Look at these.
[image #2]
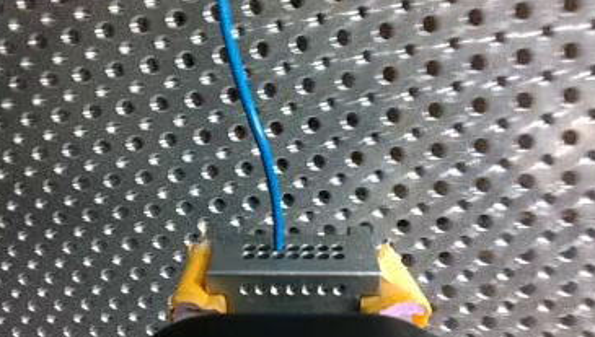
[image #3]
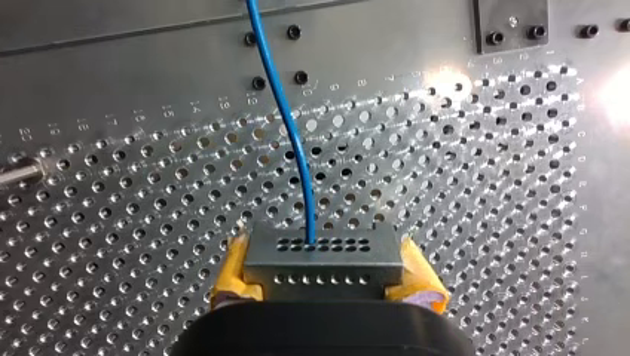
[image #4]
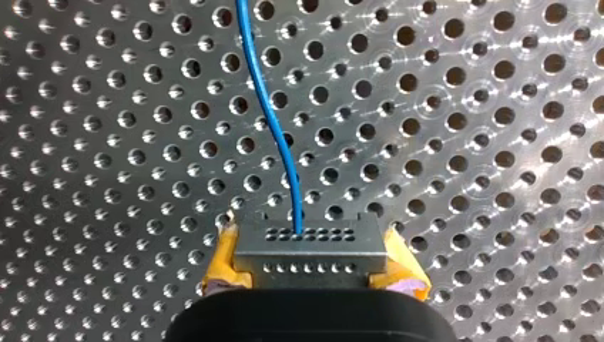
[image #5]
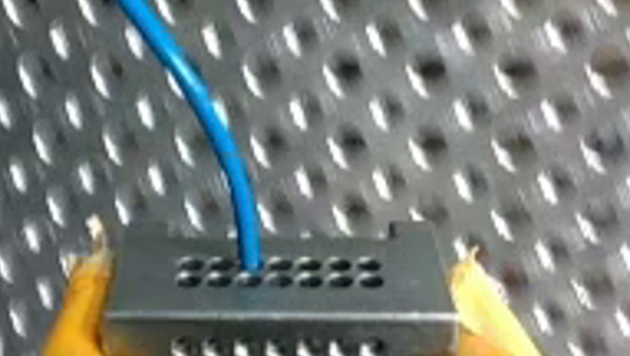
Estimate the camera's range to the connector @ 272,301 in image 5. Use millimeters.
Roughly 124 mm
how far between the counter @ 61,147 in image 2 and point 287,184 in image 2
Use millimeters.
Roughly 132 mm
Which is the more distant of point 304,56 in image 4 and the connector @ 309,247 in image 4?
Point 304,56 in image 4
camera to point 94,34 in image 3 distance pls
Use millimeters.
Roughly 304 mm
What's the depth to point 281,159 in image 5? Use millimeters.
Roughly 254 mm
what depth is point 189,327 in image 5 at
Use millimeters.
Roughly 121 mm
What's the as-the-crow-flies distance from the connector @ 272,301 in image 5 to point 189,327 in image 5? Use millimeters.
Roughly 11 mm
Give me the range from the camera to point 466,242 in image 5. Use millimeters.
Roughly 258 mm
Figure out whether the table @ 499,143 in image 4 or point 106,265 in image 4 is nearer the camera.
The table @ 499,143 in image 4
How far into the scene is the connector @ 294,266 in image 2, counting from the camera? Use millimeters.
Roughly 124 mm
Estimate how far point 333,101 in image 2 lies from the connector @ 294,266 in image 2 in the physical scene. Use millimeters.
Roughly 142 mm
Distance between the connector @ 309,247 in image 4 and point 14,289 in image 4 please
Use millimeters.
Roughly 237 mm
